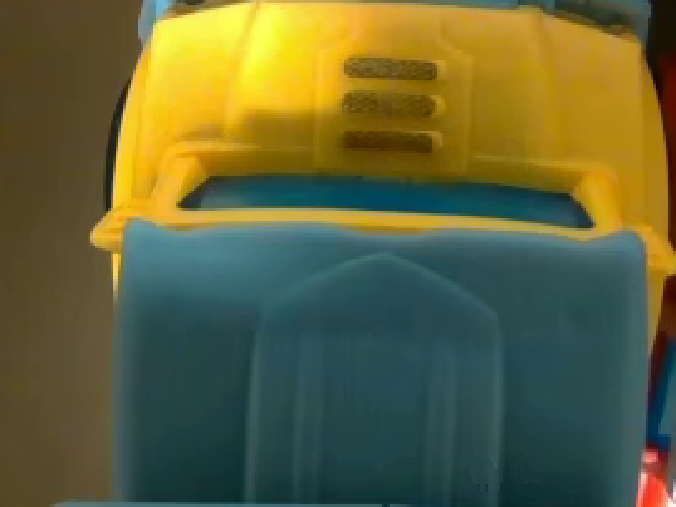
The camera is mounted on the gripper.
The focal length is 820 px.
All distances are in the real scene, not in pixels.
the spot at pixel (287, 189) ↔ the spot at pixel (250, 6) distance - 1.9 centimeters.
Distance (the spot at pixel (144, 365), the spot at pixel (335, 505)) - 1.9 centimeters.
the spot at pixel (312, 392) depth from viewpoint - 6.5 centimeters.
depth to the spot at pixel (144, 365) - 6.5 centimeters.
the spot at pixel (250, 6) depth (from camera) - 7.9 centimeters.
camera depth of the spot at pixel (534, 355) - 6.5 centimeters.
Euclidean distance the spot at pixel (312, 392) to the spot at pixel (534, 355) - 1.8 centimeters.
